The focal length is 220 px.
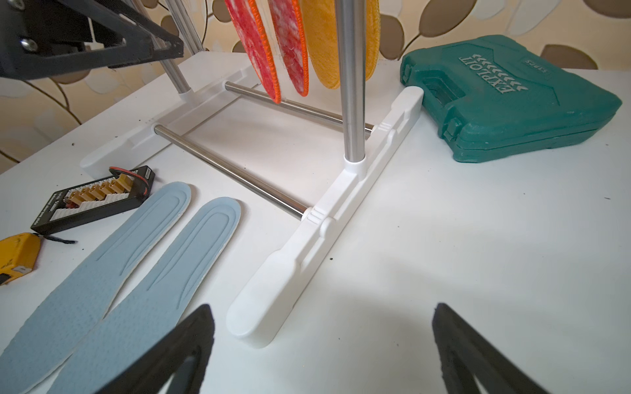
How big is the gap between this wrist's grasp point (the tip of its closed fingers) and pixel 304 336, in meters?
0.129

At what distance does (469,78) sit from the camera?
33.1 cm

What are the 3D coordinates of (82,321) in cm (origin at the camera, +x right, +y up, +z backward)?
(-25.3, -12.8, -23.5)

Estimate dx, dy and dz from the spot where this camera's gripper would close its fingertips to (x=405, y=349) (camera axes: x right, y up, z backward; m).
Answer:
(0.071, -0.073, -0.091)

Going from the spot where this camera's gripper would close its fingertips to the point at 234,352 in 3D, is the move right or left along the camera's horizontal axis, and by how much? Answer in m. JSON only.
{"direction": "left", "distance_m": 0.080}

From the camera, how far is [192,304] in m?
0.232

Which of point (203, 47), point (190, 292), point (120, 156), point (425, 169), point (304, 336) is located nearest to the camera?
point (304, 336)

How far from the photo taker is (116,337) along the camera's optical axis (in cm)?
22.1

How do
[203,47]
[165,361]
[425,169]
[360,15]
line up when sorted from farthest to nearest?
[203,47] > [425,169] > [360,15] > [165,361]

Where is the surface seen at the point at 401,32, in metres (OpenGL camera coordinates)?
(0.176, 0.329, -0.483)

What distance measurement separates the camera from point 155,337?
0.217 m

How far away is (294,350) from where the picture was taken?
196 mm

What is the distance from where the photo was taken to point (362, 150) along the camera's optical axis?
9.43 inches

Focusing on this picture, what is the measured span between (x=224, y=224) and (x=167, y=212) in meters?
0.096

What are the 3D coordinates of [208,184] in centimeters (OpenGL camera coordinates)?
(-17.5, 1.3, -34.3)

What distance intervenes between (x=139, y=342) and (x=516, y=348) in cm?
33.7

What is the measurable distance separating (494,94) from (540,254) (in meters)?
0.199

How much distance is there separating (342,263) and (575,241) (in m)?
0.235

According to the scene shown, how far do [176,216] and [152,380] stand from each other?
286mm

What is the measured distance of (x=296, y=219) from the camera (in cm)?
28.1

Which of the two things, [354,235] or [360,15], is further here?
[354,235]

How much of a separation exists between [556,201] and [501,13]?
354 mm

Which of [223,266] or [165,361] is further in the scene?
[223,266]

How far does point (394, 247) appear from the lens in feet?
0.795

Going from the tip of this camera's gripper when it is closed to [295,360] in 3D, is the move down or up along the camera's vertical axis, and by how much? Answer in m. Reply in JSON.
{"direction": "down", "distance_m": 0.085}

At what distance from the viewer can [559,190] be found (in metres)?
0.260

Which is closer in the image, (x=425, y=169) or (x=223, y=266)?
(x=223, y=266)
